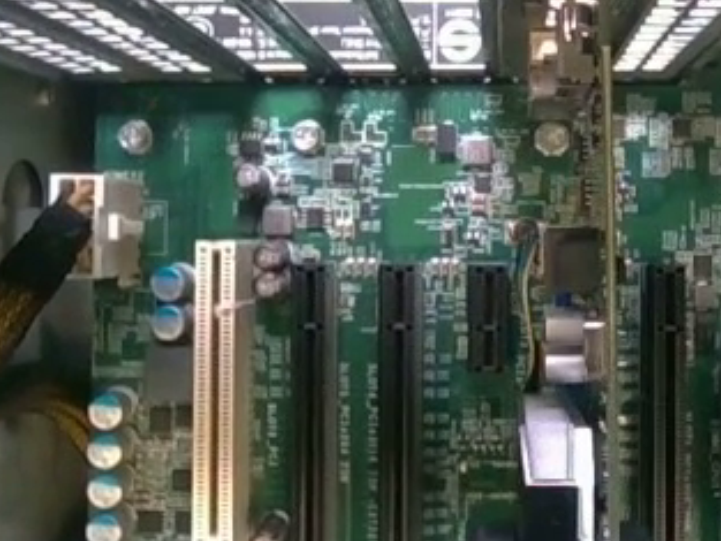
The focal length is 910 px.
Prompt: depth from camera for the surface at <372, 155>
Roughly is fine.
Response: 22 centimeters.

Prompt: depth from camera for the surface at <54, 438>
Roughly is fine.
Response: 23 centimeters.

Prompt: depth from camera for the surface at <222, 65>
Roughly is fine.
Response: 20 centimeters.

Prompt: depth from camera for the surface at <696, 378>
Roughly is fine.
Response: 21 centimeters.

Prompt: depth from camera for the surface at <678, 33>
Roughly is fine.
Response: 16 centimeters.

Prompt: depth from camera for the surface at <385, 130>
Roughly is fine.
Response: 22 centimeters.

